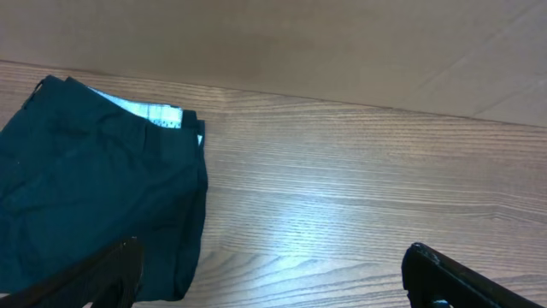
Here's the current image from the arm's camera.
Question: Does the black garment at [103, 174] appear on the left or right relative to the tool tip?
Answer: left

Question: Along the gripper's pointing direction, would the black garment lie beyond a 60 centimeters advance?
Answer: Nope.

